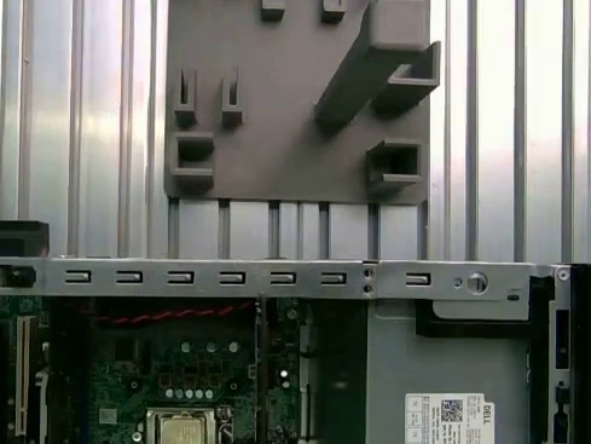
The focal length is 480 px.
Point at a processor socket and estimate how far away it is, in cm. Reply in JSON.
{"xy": [179, 432], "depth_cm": 35.6}
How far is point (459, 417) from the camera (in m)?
0.223
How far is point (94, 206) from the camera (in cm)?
37.3
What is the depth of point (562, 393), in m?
0.213
